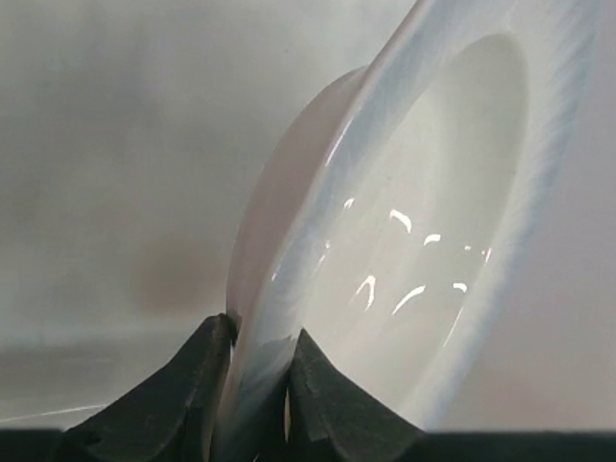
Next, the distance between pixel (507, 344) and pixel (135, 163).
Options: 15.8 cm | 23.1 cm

23.1 cm

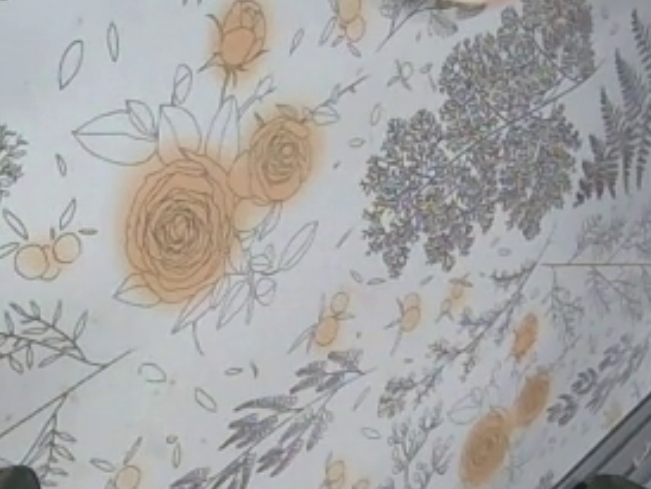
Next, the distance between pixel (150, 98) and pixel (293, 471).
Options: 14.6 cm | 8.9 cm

14.6 cm

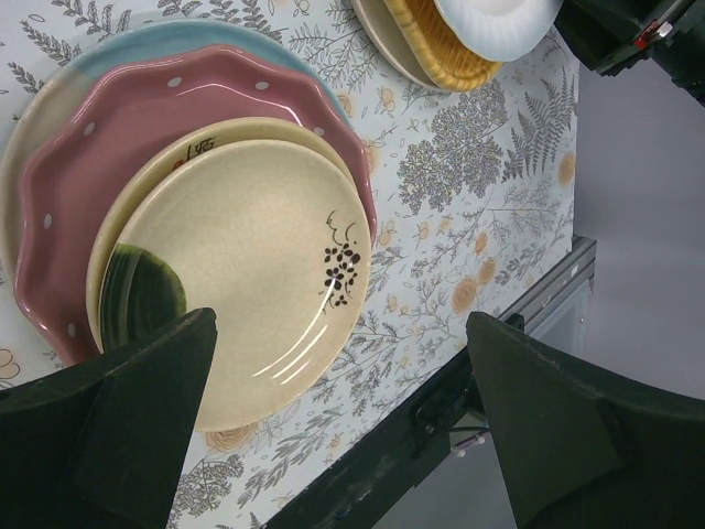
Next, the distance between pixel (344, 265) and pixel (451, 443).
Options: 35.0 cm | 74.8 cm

35.0 cm

